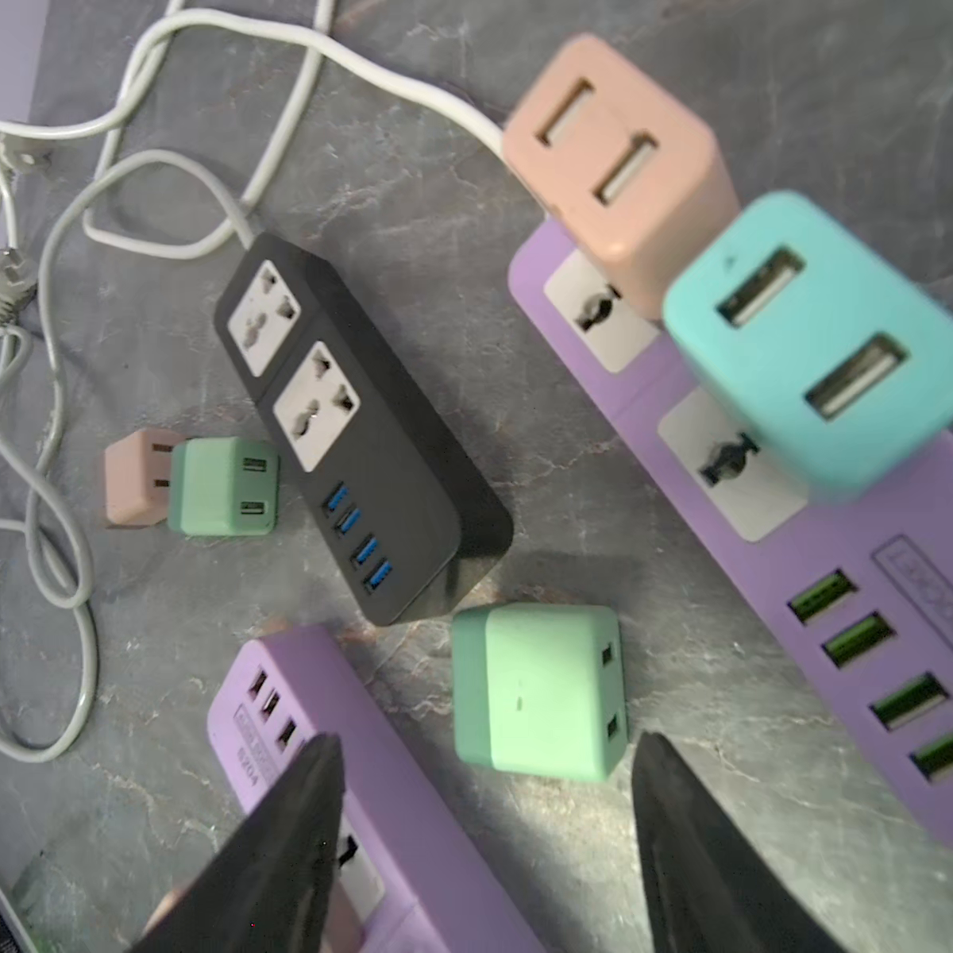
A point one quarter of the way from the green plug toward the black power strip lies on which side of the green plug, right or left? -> Left.
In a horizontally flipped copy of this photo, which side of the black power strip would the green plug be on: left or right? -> Left.
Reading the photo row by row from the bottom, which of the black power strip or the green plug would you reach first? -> The green plug.
